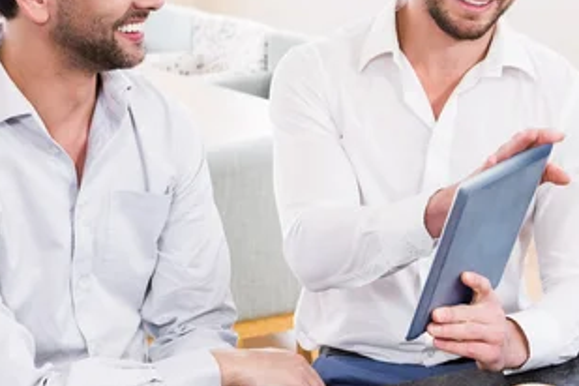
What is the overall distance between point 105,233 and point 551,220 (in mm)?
655

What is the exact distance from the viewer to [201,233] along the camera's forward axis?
2.07 meters

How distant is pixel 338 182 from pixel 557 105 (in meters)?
0.35

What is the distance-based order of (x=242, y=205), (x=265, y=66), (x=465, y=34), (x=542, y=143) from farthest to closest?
1. (x=265, y=66)
2. (x=242, y=205)
3. (x=465, y=34)
4. (x=542, y=143)

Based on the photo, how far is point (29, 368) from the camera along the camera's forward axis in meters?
1.78

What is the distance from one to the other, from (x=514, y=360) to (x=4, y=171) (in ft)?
2.25

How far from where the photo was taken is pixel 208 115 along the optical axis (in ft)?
13.6

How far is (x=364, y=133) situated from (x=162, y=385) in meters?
0.60

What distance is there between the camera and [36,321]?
6.35ft

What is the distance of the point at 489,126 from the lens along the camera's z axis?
225cm

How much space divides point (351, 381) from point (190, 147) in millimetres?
440

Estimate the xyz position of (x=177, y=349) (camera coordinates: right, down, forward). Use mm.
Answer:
(-151, 210, 2030)

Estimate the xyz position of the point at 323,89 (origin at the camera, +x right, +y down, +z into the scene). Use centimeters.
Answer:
(5, -16, 226)

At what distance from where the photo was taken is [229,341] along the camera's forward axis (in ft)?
6.81

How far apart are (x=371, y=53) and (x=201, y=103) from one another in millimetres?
2111

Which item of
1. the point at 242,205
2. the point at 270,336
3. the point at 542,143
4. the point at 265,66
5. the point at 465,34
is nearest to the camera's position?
the point at 542,143

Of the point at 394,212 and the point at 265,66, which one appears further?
the point at 265,66

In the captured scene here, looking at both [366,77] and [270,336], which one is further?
[270,336]

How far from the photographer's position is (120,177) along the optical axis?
6.53 feet

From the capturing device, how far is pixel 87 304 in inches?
77.4

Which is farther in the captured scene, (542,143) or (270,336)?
(270,336)

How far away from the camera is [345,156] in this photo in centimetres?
225

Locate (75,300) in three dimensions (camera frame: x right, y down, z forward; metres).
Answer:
(-0.28, 0.14, 1.95)
